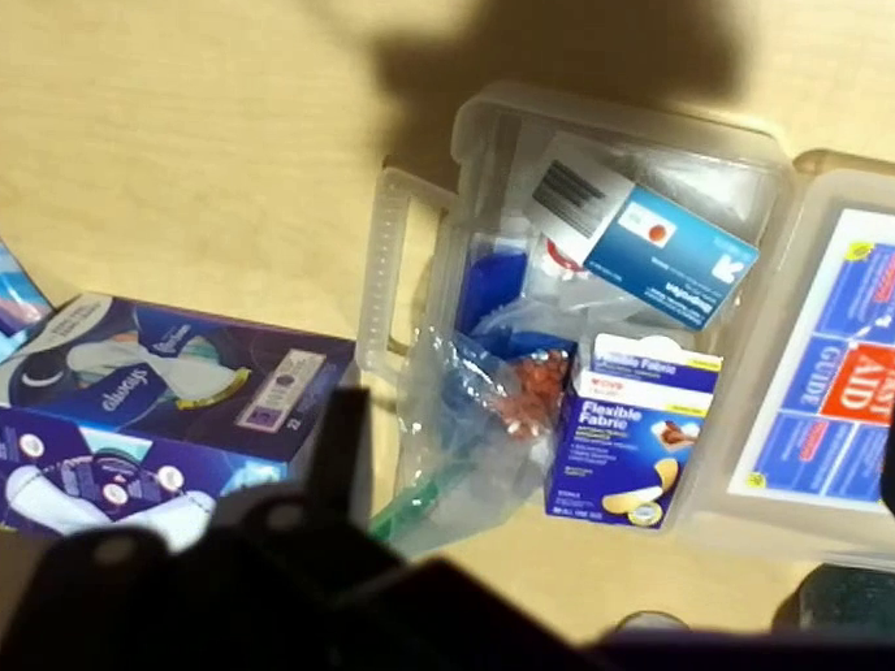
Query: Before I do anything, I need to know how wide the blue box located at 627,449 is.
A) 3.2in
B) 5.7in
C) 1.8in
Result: A
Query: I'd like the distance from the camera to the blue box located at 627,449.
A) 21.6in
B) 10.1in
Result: A
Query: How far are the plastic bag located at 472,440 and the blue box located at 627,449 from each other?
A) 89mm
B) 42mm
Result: A
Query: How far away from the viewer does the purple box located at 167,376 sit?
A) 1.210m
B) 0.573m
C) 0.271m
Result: B
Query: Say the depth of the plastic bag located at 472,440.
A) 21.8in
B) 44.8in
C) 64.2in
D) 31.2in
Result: A
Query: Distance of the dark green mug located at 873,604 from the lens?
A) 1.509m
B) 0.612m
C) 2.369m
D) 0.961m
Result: B
